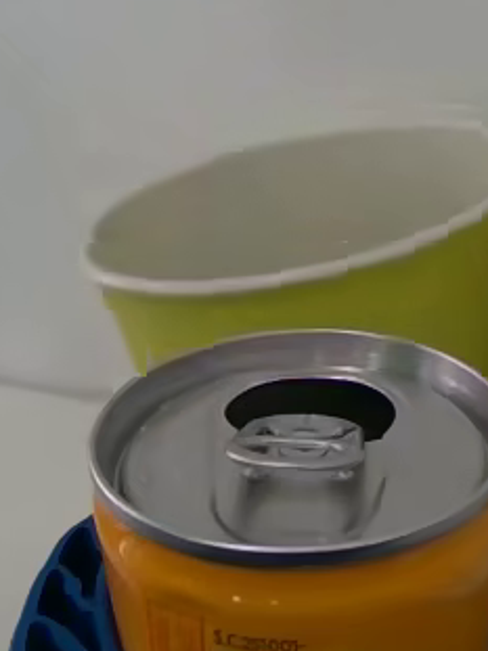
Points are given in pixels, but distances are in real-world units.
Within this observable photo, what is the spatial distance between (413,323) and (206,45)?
24.9 cm

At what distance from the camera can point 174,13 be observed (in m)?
0.470

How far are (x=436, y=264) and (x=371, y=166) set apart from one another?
155 millimetres

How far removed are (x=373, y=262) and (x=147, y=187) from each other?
164 millimetres

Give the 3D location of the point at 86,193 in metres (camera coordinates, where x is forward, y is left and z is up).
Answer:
(0.589, 0.111, 0.095)

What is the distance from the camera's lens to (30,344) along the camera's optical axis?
722mm

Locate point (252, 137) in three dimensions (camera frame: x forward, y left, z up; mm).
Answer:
(482, -5, 112)

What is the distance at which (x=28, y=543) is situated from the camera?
553mm

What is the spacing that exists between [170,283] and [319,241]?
18.0 cm

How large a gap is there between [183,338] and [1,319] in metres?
0.454

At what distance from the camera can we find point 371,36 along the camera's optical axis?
0.410 metres

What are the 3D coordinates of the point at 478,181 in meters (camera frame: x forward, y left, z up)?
(0.385, -0.113, 0.070)

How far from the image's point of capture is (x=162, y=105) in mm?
509

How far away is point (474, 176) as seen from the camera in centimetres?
38.7

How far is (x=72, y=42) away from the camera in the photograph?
0.526m

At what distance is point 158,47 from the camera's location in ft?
1.603

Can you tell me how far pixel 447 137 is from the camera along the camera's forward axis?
1.309 feet
